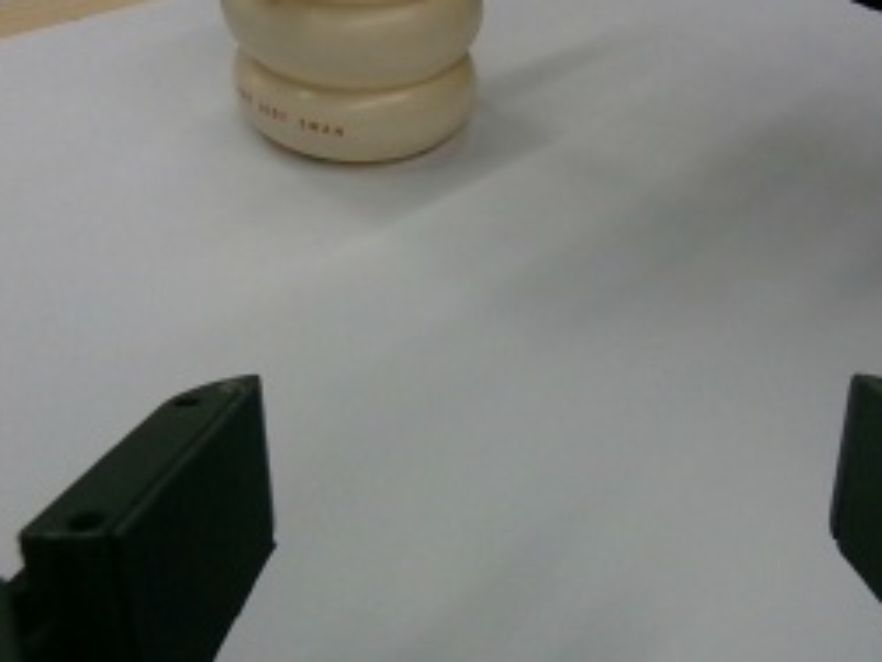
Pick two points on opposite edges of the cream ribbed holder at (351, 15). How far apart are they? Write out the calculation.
Actual size ≈ 8.7 cm
Opposite edges: (239, 52), (467, 52)
Size in pixels = 467 − 239 = 228 px
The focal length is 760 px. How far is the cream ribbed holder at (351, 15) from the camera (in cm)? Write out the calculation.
Depth = focal length × actual size ÷ size in pixels = 760 × 8.7 ÷ 228 = 29.0 cm
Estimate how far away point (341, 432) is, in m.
0.222
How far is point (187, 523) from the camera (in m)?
0.077
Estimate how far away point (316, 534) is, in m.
0.198
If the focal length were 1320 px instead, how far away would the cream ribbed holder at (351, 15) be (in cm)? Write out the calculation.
Depth = focal length × actual size ÷ size in pixels = 1320 × 8.7 ÷ 228 = 50.4 cm
